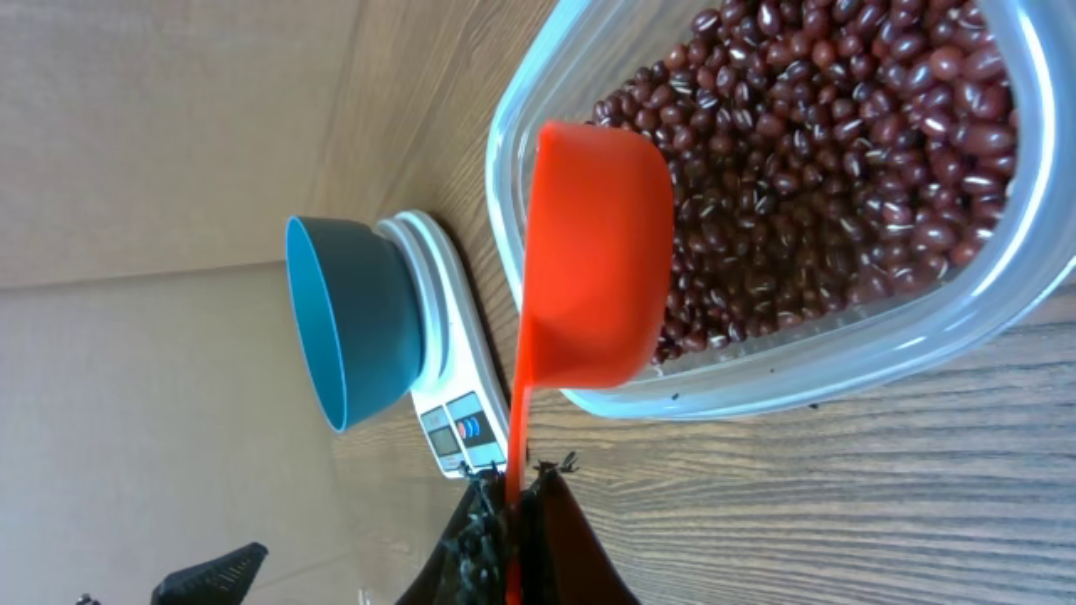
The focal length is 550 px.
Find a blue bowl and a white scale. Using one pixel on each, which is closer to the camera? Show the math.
Blue bowl: at (348, 278), depth ≈ 35.4 cm
White scale: at (458, 395), depth ≈ 40.8 cm
Compare the depths: 35.4 < 40.8
Closer to the camera: blue bowl
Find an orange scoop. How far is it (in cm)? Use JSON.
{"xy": [599, 220], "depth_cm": 9.9}
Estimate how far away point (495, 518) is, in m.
0.072
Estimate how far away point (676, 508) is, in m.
0.260
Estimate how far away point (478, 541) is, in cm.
6.6
